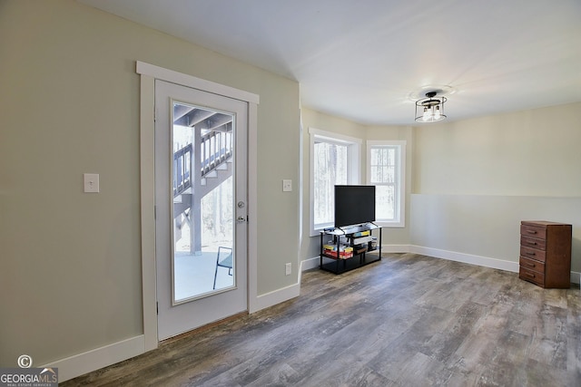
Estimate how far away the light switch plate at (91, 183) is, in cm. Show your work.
Opposite edges: (91, 173), (91, 193)
Real size ≈ 13.2 cm
Apparent size = 193 - 173 = 20 px
Focal length ≈ 260 px
Depth = focal length × real size / apparent size = 260 × 13.2 / 20 = 171.6 cm
